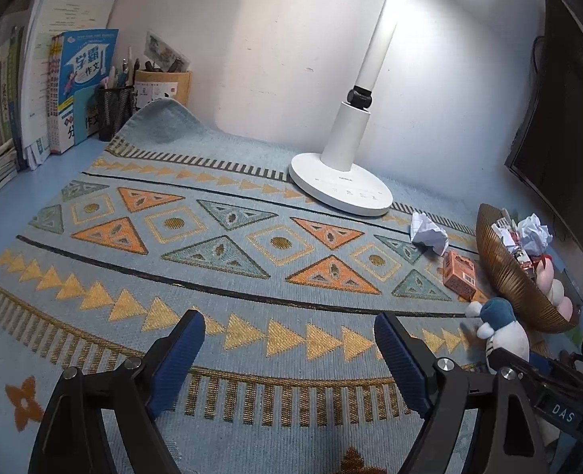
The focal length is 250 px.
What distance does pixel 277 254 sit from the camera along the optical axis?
209 millimetres

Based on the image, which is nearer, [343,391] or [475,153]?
[343,391]

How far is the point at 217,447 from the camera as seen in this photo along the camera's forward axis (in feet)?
0.282

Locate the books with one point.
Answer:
[70, 92]

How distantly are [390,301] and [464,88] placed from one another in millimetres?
445

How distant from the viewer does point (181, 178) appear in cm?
26.6

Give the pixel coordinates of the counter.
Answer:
(30, 176)

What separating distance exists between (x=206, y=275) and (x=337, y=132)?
0.889 ft

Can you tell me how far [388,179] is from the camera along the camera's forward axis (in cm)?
44.5

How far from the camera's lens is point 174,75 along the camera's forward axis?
0.886 ft

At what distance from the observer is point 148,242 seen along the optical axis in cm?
17.9

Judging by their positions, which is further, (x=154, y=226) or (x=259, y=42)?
(x=259, y=42)

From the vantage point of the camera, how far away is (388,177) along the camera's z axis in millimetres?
454

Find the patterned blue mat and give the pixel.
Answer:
(210, 259)

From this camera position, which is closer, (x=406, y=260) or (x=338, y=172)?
(x=406, y=260)

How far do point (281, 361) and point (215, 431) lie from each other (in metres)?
0.060

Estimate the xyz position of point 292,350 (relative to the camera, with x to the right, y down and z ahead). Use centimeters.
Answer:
(0.1, 7.1, 14.4)

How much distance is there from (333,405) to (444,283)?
0.197 m

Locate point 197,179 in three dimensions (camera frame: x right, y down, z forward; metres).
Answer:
(-0.110, -0.069, 0.271)

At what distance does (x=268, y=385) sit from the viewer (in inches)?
4.81
